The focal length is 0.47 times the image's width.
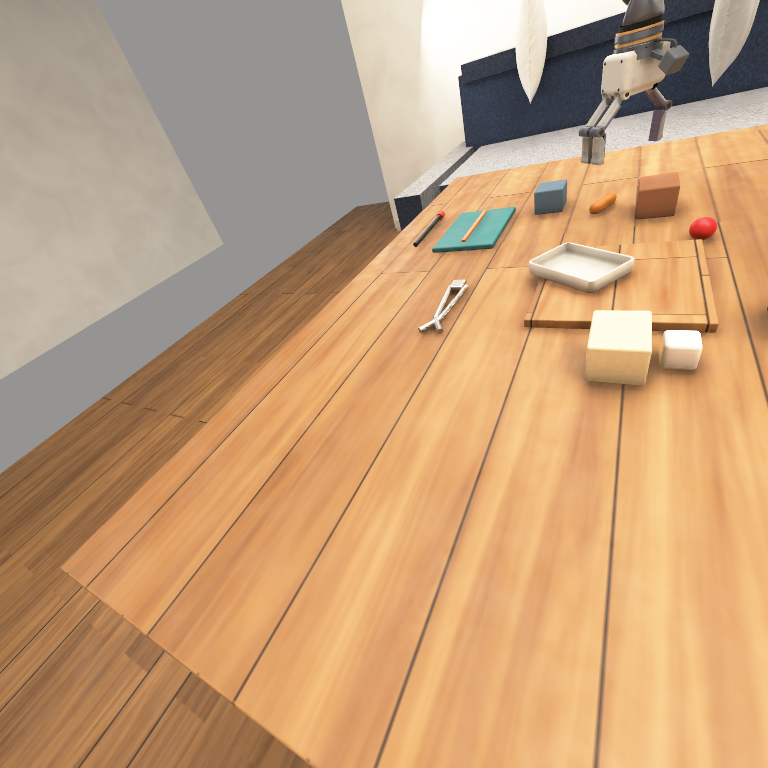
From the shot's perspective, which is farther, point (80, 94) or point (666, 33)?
point (80, 94)

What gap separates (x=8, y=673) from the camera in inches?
47.50

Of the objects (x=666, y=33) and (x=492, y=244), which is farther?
(x=666, y=33)

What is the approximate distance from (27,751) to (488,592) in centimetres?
150.3

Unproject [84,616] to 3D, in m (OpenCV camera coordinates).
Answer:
(-1.014, 0.788, 1.292)

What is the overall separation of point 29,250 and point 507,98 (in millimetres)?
4057

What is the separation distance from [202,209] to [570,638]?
5.556 metres

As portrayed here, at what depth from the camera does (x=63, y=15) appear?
3406 mm

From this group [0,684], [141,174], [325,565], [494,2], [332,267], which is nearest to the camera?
[325,565]

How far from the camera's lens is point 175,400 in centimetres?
224.0

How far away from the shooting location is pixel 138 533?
0.454 meters

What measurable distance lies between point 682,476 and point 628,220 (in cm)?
60.8

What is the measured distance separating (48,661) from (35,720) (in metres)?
0.164

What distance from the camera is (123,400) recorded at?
2.410 metres

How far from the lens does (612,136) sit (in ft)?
6.066

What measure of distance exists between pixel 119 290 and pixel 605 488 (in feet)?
15.934

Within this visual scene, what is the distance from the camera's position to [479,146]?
2488 mm

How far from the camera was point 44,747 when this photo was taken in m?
1.018

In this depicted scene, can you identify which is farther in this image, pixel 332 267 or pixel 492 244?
pixel 332 267

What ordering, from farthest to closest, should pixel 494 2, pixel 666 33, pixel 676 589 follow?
pixel 494 2, pixel 666 33, pixel 676 589

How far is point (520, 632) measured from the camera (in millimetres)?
280

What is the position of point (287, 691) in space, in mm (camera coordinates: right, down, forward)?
(-73, 234, 290)

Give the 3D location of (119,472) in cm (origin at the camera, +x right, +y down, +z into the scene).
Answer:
(-128.4, 43.0, 185.2)
